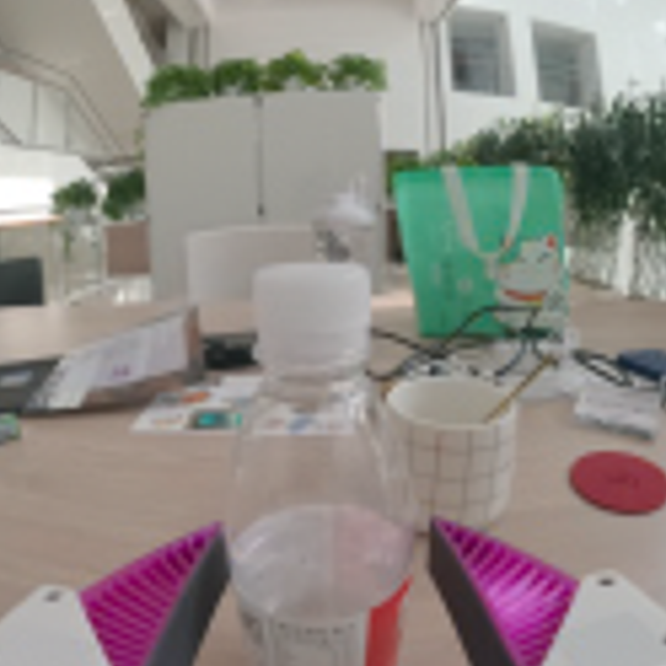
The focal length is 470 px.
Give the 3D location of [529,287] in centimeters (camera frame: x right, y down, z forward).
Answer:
(28.2, -6.7, 63.3)

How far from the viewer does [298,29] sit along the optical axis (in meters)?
6.662

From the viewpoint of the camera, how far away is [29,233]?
4157mm

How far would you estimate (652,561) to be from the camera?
0.210m

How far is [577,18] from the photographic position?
17.573 feet

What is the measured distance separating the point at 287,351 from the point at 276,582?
0.062 metres

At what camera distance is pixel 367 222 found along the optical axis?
639 mm

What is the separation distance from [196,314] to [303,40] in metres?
7.785

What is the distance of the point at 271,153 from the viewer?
2.801m

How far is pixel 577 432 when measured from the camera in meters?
0.386

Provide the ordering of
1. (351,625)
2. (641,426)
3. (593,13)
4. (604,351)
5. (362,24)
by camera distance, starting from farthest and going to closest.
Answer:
1. (362,24)
2. (593,13)
3. (604,351)
4. (641,426)
5. (351,625)

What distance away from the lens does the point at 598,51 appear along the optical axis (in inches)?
204.31

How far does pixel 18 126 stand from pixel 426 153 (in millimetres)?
5898

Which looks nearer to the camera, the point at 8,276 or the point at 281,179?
the point at 8,276

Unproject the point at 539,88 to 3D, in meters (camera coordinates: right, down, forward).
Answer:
(3.155, -3.760, 5.957)

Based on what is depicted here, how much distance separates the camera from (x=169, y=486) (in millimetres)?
320

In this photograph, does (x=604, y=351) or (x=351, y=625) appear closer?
(x=351, y=625)

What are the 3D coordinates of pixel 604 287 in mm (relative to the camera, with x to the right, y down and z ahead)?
(2041, -357, 3104)

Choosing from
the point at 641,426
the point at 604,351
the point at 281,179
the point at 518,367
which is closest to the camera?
the point at 641,426

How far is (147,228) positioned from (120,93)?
4.262 meters

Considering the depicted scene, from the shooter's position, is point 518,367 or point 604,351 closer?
point 518,367

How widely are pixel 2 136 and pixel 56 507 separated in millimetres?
4914

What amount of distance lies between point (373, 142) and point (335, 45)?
5.294m
